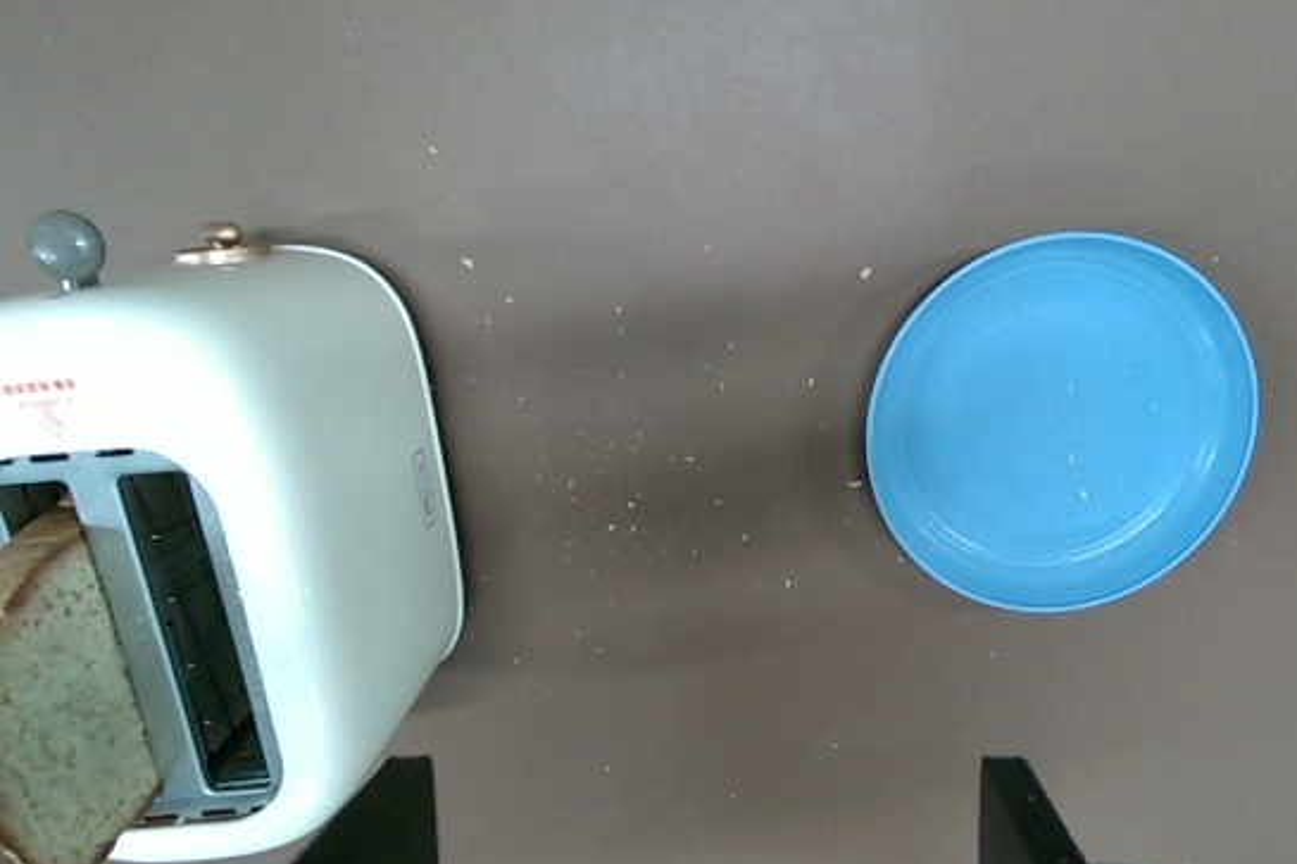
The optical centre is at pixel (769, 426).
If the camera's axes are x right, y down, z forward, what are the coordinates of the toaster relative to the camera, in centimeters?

(-18.6, -0.8, 31.3)

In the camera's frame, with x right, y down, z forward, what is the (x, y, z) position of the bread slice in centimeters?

(-23.2, 11.3, 30.7)

